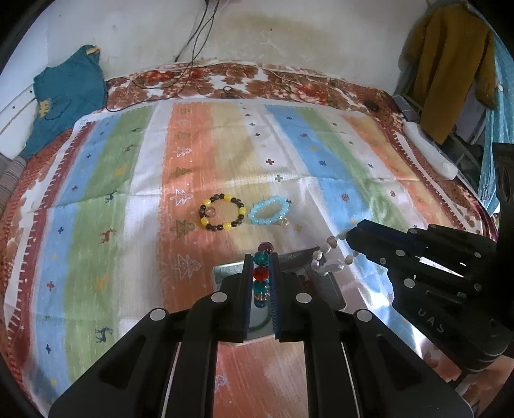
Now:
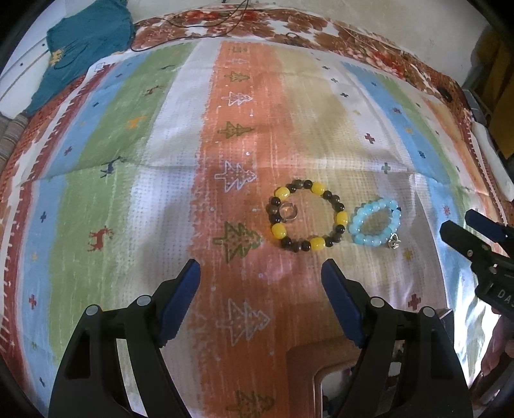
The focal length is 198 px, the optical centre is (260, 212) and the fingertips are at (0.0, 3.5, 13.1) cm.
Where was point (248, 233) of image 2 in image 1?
[188, 224]
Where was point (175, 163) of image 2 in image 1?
[148, 192]
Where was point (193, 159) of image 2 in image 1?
[158, 190]
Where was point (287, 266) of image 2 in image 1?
[210, 238]
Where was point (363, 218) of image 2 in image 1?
[257, 209]
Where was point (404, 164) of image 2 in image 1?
[299, 173]
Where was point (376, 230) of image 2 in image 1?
[268, 215]
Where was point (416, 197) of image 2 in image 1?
[306, 192]
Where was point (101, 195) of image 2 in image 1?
[105, 212]
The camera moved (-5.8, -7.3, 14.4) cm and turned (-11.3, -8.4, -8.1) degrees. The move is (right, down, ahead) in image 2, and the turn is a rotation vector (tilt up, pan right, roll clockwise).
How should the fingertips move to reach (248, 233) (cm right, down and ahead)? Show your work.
In image 1: (188, 224)
Lens distortion: small
Without the rotation = (188, 224) rotated by (11.3, 8.4, 8.1) degrees = (221, 177)
Disparity in y = 177 − 233 = -56 px
Pixels from centre = 177 − 212 = -35 px
Depth = (focal length × move down − pixels from centre × move ahead) / disparity = (198 × (-7.3) − (-35) × 14.4) / (-56) = (-1445.4 − (-504)) / (-56) = -941.4 / (-56) = 16.8 cm
Right of the camera = (x − centre x) × depth / focal length = (248 − 260) × 16.8 / 198 = -1.0 cm
Down from the camera = (y − centre y) × depth / focal length = (233 − 212) × 16.8 / 198 = 1.8 cm
Offset = (right, down, depth) − fingertips = (-1.0, 1.8, 16.8) − (0.0, 3.5, 13.1) = (-1.0, -1.7, 3.7) cm
Would the fingertips close on that exact spot? no
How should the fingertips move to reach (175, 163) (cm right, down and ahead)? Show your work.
In image 1: (148, 192)
Lens distortion: too large to triangulate
Depth by eye ≈ 18.7 cm
Right of the camera ≈ -8.8 cm
Down from the camera ≈ -5.1 cm
Offset = (right, down, depth) − fingertips = (-8.8, -5.1, 18.7) − (0.0, 3.5, 13.1) = (-8.8, -8.6, 5.6) cm
Would the fingertips close on that exact spot? no
